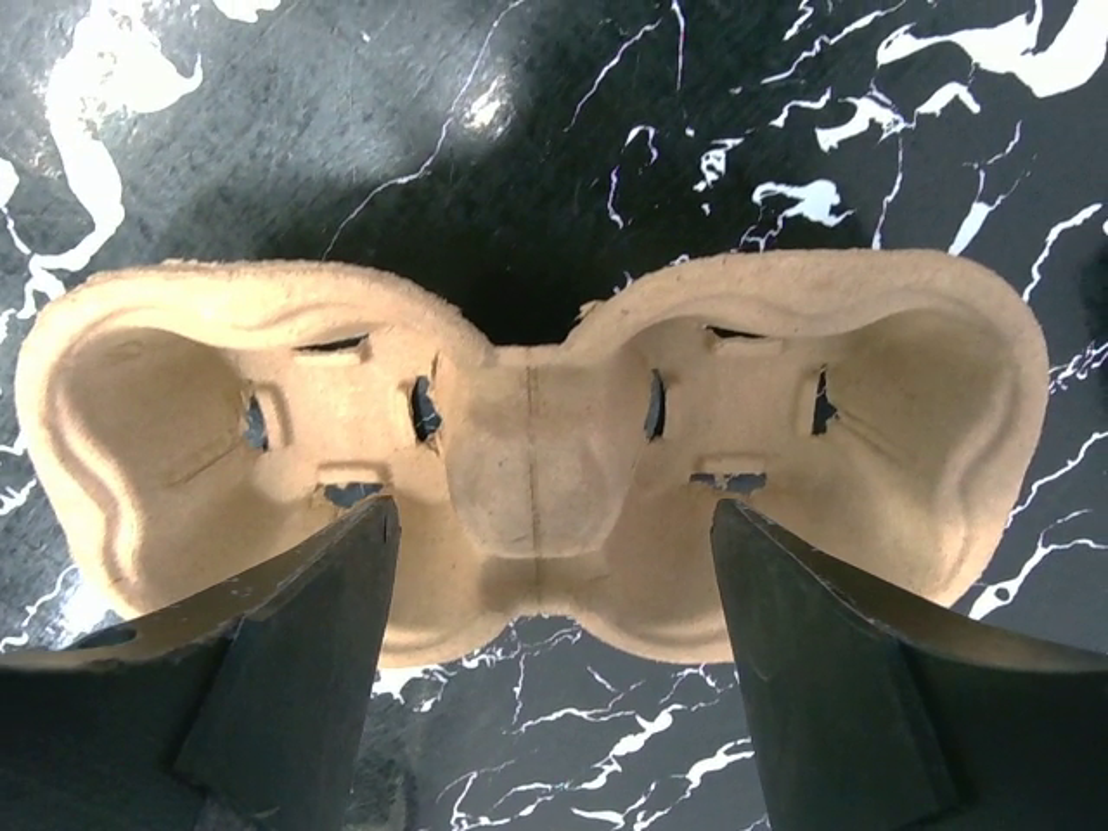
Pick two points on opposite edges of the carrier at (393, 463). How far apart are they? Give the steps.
Actual size ≈ 21.3 cm
Edges: (34, 470), (1033, 452)
Size in pixels = √((1033 - 34)² + (470 - 452)²) = 999 px
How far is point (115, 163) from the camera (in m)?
0.15
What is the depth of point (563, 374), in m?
0.14
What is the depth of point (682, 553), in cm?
18.1
